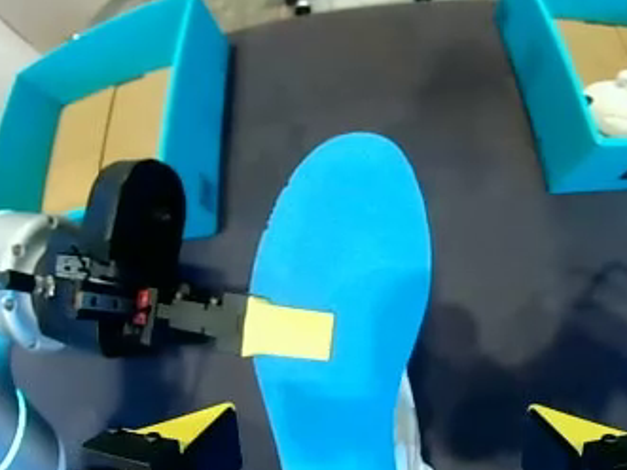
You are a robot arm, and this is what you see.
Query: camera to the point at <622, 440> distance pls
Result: 5.9cm
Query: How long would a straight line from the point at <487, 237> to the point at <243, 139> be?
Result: 33.3cm
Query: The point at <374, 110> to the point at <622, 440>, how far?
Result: 47.8cm
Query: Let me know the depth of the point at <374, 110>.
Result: 49.1cm
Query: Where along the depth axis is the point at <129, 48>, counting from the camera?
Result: 51.8cm
